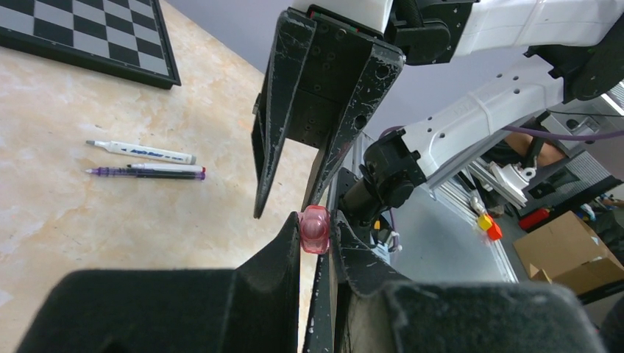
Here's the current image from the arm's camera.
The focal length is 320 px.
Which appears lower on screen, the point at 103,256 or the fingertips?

the point at 103,256

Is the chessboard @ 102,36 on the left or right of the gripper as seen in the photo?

left

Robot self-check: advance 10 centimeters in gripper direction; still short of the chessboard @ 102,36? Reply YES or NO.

YES

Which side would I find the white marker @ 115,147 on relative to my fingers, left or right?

left

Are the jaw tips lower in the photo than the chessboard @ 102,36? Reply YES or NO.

YES

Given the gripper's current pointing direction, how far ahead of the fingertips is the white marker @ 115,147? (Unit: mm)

156 millimeters

